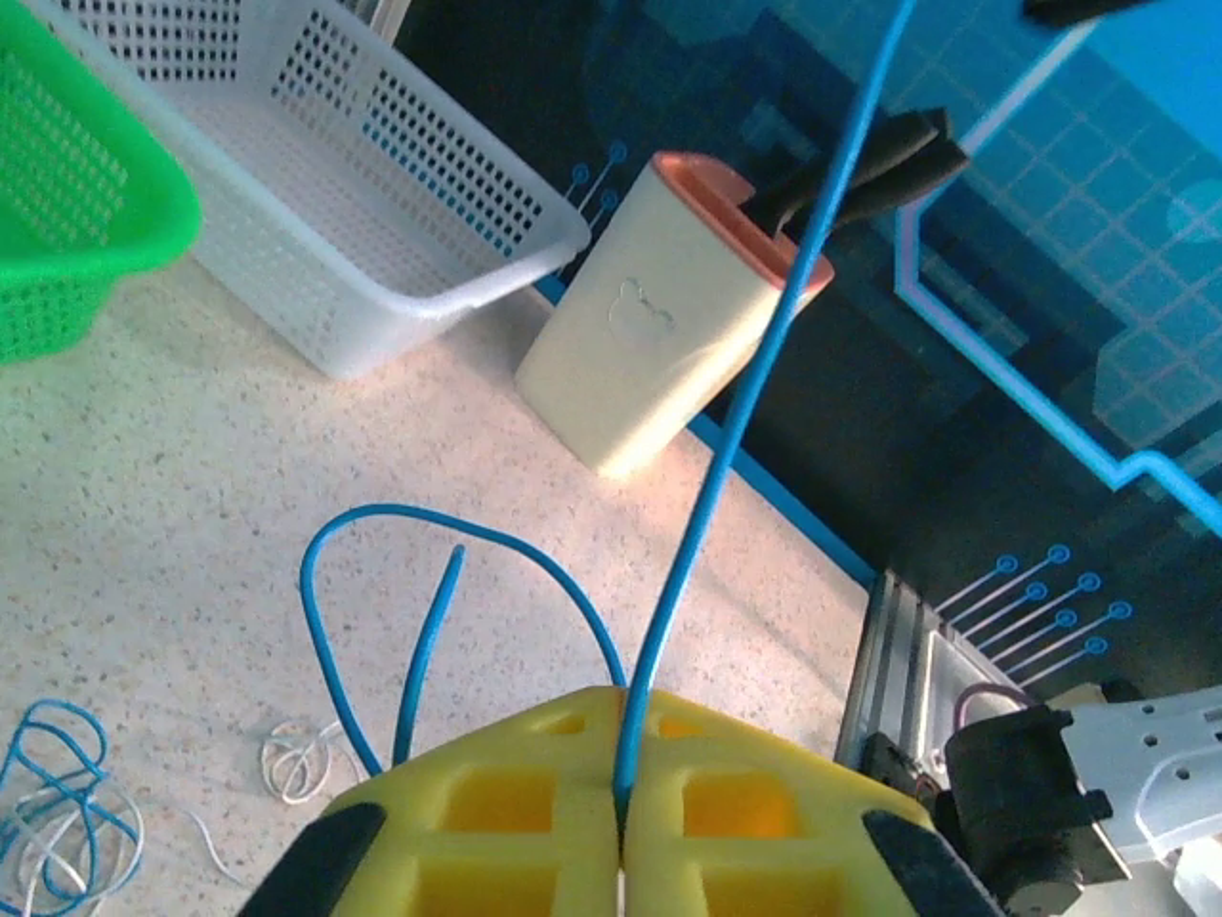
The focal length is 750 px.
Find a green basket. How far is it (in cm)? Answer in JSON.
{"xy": [100, 205], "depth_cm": 37.9}
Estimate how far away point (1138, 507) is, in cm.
61.8
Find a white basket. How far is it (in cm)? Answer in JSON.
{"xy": [371, 214], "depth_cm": 61.1}
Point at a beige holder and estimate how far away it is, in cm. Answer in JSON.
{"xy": [663, 314], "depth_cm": 49.3}
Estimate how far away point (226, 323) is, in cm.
45.4
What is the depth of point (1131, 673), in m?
0.677
